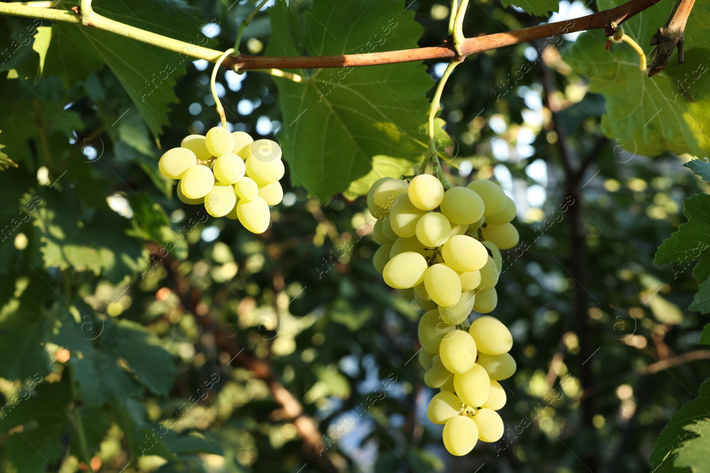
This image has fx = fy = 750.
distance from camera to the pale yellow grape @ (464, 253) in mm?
around 380 mm

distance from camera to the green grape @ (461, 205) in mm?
around 388 mm

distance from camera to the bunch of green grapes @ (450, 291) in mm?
around 380 mm

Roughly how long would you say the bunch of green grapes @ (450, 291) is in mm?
around 141 mm

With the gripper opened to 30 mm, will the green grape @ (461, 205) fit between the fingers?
yes

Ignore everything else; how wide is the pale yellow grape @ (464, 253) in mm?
around 18 mm

